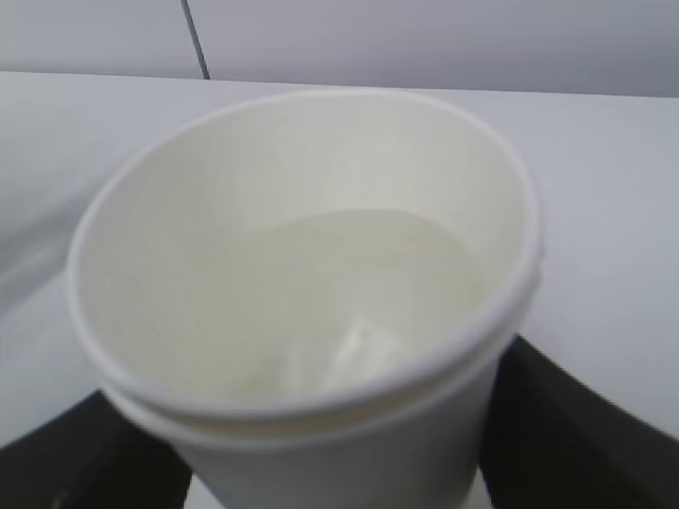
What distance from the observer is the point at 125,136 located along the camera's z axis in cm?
39.8

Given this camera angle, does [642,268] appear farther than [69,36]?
No

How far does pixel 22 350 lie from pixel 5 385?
0.019m

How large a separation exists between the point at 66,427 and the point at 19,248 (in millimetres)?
266

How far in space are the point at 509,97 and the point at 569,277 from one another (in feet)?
0.563

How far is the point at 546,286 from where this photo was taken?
20.8 cm

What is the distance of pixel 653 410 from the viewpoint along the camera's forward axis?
0.528 feet

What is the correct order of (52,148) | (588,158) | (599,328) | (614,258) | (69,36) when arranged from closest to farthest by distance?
(599,328), (614,258), (588,158), (52,148), (69,36)

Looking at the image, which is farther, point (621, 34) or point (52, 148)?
point (52, 148)

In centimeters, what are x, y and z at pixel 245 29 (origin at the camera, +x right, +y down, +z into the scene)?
(-8.2, -17.5, 44.3)

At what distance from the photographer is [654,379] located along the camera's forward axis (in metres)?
0.169

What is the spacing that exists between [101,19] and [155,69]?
64 mm

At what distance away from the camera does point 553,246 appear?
0.226 metres

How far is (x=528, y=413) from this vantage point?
86 mm

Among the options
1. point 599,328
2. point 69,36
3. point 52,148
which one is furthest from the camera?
point 69,36

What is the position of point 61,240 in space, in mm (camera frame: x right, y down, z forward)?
(-158, 3, 296)

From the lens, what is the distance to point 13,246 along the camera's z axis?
299mm

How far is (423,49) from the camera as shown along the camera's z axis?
397 mm

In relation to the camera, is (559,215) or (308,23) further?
(308,23)

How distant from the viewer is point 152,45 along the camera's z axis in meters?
0.490

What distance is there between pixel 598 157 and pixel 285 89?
0.242m

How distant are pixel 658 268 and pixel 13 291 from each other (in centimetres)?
29.7

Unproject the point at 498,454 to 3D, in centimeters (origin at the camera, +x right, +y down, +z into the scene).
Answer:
(2.9, 4.1, 9.8)
